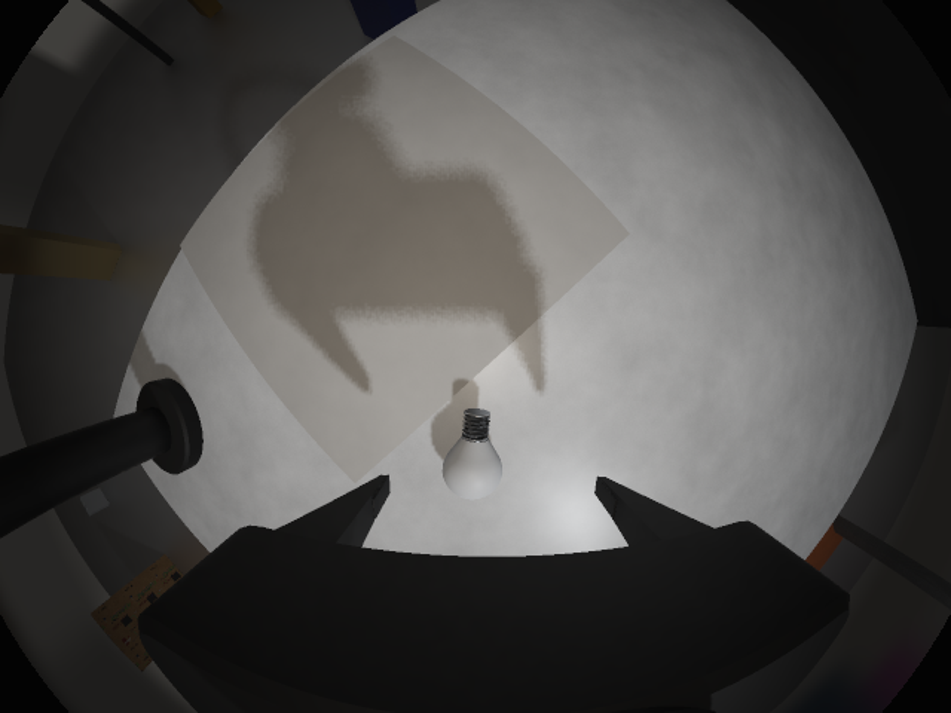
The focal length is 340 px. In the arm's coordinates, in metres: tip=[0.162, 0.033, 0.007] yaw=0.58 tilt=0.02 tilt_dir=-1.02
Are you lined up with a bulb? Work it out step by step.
Bulb: pixel (473, 459)
Spot straight below the gripper: (492, 465)
Gap right in the image ≈ -0.011 m
Gap up in the image ≈ 0.005 m
Image right, in the arm's axes = (cos(yaw), sin(yaw)) = (cos(0.58), sin(0.58)) = (0.836, 0.548)
Image up, in the arm's axes = (-sin(yaw), cos(yaw)) = (-0.548, 0.836)
Move = gap right · image right + gap up · image up = -0.011 · (0.836, 0.548) + 0.005 · (-0.548, 0.836) = (-0.012, -0.002) m
Target = tip + move = (0.162, 0.033) + (-0.012, -0.002) = (0.150, 0.031) m
Distance to move = √((-0.012)² + (-0.002)²) = 0.012 m
Lined up (within 0.02 m)? 0.012 < 0.02, so yes
